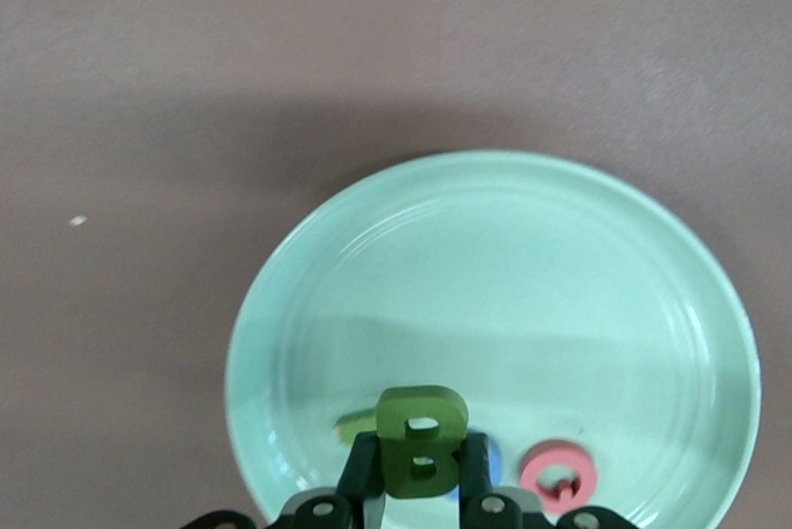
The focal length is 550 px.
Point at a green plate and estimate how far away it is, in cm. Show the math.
Pixel: (517, 281)
Edge pixels: (237, 321), (759, 367)
Span in the image = √((759 - 237)² + (367 - 321)²) = 524 px
Physical span ≈ 19.5 cm
Depth = focal length · physical span / span in the image = 550 · 19.5 / 524 = 20.5 cm
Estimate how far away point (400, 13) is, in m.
0.197
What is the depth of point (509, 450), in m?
0.233
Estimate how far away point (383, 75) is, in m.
0.203
